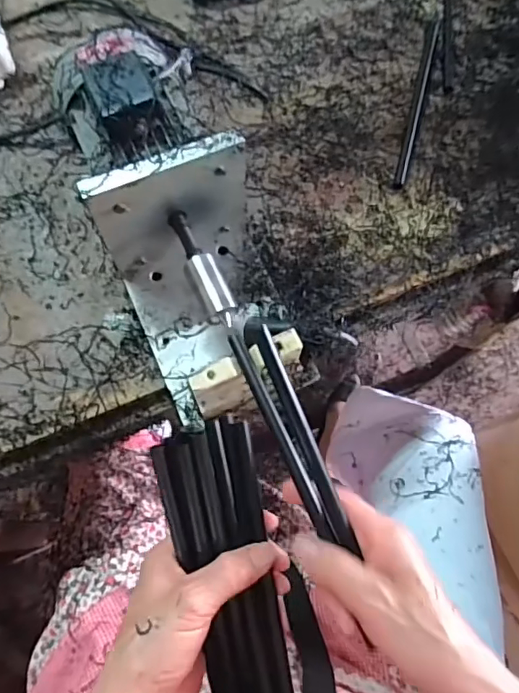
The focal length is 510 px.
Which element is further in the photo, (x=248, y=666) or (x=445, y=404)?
(x=445, y=404)

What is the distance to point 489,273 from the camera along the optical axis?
1.552 feet

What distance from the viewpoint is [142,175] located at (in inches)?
13.08

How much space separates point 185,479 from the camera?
31.0 cm

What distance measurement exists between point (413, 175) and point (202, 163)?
0.230 meters

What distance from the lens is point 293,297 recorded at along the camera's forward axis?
432 mm

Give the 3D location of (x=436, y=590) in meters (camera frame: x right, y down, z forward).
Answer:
(0.096, 0.132, 0.279)

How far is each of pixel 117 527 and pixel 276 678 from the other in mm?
253

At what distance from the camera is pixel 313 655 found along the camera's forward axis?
0.399 m

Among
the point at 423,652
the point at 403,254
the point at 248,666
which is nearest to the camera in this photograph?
the point at 423,652

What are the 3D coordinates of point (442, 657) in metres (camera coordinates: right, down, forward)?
(0.095, 0.161, 0.266)

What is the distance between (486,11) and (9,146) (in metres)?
0.514

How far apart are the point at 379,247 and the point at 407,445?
249 millimetres

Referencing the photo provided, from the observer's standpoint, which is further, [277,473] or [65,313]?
[277,473]

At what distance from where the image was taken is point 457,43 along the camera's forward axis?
536 millimetres

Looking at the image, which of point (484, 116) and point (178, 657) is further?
point (484, 116)

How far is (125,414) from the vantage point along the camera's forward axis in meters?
0.415

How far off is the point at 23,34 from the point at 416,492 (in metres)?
0.624

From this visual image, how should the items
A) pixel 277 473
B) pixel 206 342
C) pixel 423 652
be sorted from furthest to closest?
pixel 277 473
pixel 206 342
pixel 423 652

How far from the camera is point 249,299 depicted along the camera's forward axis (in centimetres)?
42.6

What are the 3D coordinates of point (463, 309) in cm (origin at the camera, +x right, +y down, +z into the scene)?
(31.9, -5.7, 80.5)

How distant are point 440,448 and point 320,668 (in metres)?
0.269

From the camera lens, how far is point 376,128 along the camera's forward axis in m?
0.502
